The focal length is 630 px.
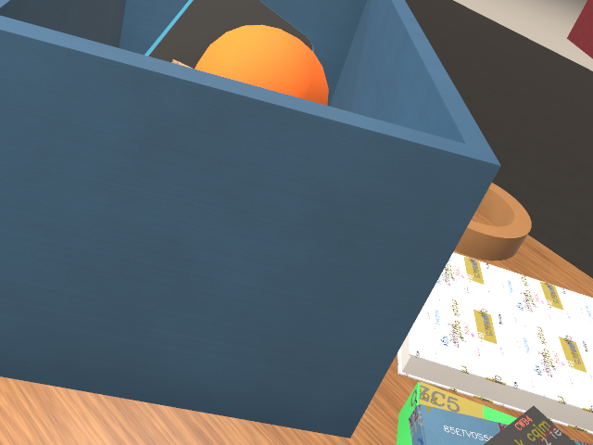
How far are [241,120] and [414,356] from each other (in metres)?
0.205

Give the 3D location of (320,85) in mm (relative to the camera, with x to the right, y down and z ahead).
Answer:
(10, -58, 268)

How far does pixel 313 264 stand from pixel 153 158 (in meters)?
0.079

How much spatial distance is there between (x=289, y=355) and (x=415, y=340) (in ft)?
0.380

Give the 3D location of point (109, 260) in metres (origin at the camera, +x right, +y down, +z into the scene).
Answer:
(-0.077, 0.015, 0.261)

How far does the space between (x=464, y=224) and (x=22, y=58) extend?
17.4cm

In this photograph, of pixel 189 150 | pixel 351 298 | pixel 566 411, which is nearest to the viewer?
pixel 189 150

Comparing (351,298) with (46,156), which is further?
(351,298)

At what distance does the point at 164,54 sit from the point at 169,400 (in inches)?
6.77

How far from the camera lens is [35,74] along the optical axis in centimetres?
21.5

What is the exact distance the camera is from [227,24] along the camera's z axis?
0.352 meters

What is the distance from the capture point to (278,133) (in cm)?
22.9

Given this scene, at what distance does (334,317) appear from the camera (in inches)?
11.08

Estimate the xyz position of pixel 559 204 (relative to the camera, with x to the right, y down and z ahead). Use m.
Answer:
(1.023, -0.070, 2.456)

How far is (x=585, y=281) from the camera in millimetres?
541

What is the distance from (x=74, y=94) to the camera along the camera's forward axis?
0.719 ft

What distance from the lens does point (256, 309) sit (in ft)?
0.911

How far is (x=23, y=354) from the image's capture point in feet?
0.954

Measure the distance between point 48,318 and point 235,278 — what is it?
0.283 feet

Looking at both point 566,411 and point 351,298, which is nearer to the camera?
point 351,298

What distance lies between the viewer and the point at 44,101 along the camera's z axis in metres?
0.220

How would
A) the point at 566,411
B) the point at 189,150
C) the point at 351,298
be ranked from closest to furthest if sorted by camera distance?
the point at 189,150 < the point at 351,298 < the point at 566,411
